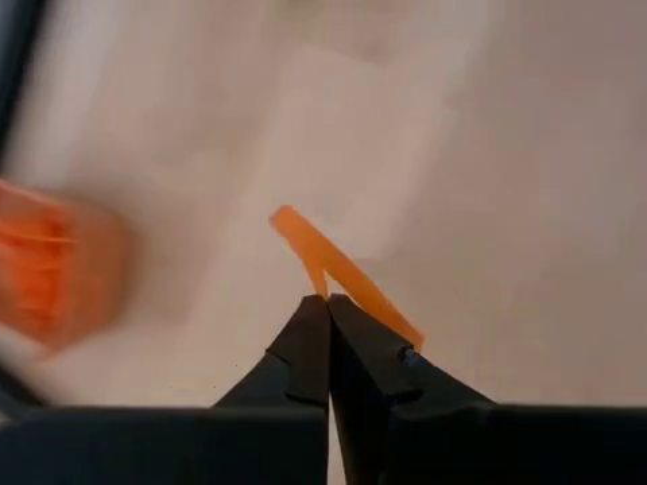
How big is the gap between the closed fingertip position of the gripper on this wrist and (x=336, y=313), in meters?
0.016

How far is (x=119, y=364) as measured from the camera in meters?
0.295

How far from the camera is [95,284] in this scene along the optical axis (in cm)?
25.4

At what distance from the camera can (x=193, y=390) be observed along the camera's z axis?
0.278 meters

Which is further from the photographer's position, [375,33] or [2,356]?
[2,356]

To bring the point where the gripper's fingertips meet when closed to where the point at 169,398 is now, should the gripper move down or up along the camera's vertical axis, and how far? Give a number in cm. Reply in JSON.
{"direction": "down", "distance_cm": 8.5}

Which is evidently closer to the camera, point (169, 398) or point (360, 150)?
point (360, 150)

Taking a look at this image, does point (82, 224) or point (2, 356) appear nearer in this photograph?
point (82, 224)

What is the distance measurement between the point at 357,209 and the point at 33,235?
0.693 ft

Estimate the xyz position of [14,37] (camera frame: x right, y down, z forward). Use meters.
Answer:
(-0.224, -0.149, 0.296)

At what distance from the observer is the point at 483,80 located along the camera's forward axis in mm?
228

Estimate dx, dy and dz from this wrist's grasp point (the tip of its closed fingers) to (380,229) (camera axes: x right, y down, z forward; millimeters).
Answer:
(31, -27, 133)

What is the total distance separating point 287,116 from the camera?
0.257 meters

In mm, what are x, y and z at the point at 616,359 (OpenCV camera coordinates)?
(135, 54, 213)

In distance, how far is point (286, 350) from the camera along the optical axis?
0.075 metres

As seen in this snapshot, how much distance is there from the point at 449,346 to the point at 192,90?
0.714 ft

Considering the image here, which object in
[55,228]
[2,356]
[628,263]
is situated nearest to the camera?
[628,263]

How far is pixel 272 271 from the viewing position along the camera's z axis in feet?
0.857

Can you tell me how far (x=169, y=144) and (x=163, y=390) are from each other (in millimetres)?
164

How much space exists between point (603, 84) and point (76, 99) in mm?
323

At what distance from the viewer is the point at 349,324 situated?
8.8 cm

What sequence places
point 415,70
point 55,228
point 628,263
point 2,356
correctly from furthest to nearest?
point 2,356, point 55,228, point 415,70, point 628,263

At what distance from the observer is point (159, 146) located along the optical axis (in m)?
0.283

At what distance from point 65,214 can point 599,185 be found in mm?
277

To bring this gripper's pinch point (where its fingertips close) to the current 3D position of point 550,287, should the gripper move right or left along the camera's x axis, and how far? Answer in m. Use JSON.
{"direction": "right", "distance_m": 0.109}

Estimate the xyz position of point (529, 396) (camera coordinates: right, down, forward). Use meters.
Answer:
(0.101, 0.076, 0.224)

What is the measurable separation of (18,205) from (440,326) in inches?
12.38
